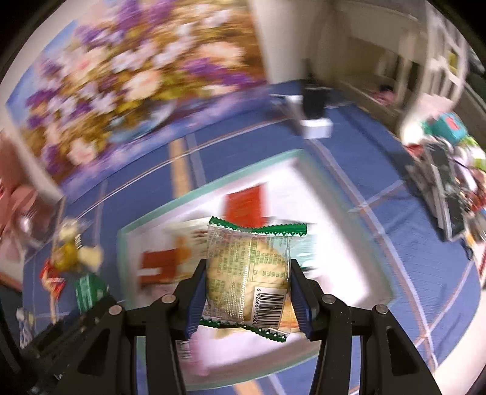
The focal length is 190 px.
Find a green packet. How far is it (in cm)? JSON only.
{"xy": [248, 261], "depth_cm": 10.2}
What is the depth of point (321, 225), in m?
0.215
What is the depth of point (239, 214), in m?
0.216
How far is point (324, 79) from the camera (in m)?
0.418
